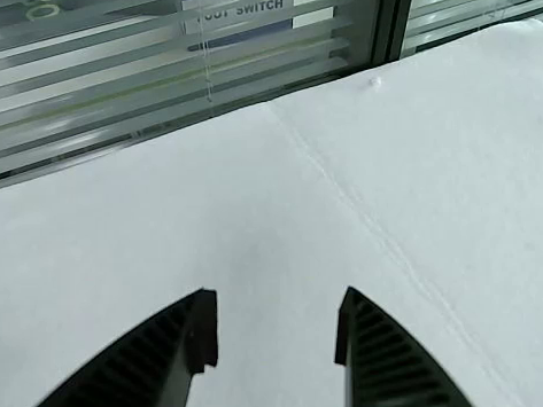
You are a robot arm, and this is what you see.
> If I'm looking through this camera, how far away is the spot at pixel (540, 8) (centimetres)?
About 61.6 centimetres from the camera.
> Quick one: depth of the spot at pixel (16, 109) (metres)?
Roughly 0.457 metres from the viewpoint.
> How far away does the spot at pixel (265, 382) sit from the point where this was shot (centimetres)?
It's 30.1 centimetres away.
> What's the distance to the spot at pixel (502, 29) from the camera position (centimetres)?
The depth is 52.2 centimetres.
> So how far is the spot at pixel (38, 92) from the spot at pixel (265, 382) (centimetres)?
approx 33.2 centimetres
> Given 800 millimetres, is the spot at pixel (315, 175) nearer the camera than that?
Yes.
